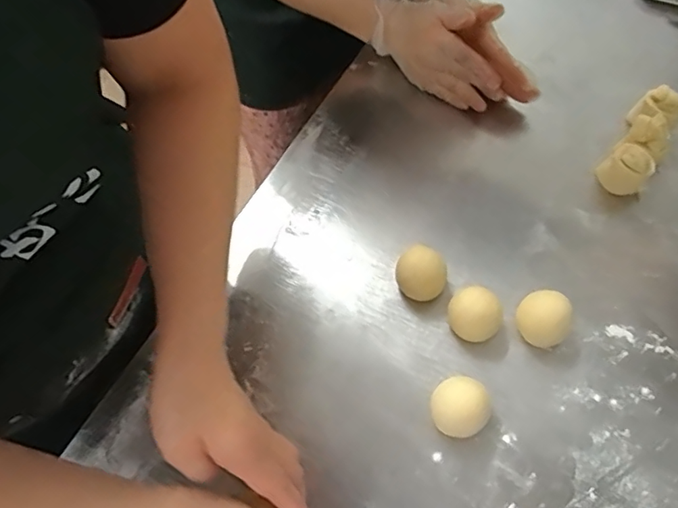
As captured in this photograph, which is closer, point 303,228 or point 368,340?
point 368,340

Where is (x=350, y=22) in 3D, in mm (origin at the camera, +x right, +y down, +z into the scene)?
(16, -282, 614)

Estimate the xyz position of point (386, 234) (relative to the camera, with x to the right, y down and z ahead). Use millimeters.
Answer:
(52, -21, 534)

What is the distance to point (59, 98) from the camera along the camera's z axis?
0.265 meters

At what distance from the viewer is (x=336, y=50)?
0.854 m

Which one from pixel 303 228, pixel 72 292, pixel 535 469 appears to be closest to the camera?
pixel 535 469

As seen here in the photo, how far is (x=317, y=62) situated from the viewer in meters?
0.869

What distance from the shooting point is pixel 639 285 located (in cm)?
46.9

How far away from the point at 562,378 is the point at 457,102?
0.339 metres

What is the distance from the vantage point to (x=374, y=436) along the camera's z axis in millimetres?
434

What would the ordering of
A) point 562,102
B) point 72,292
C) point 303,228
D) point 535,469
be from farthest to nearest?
1. point 562,102
2. point 303,228
3. point 72,292
4. point 535,469

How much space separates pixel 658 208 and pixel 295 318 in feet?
1.327

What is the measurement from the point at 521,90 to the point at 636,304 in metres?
0.272

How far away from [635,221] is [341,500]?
0.406 meters

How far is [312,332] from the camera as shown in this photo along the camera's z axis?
0.482 metres

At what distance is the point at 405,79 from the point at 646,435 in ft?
1.578

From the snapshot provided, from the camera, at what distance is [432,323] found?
47.8cm

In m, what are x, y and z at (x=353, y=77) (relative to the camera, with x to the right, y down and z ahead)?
(0.021, -0.230, 0.655)

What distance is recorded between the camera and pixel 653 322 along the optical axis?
1.482ft

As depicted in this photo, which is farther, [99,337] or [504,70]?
[504,70]

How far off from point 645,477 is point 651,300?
0.535 feet

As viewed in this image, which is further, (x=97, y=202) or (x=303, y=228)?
(x=303, y=228)

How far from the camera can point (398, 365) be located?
0.460 metres
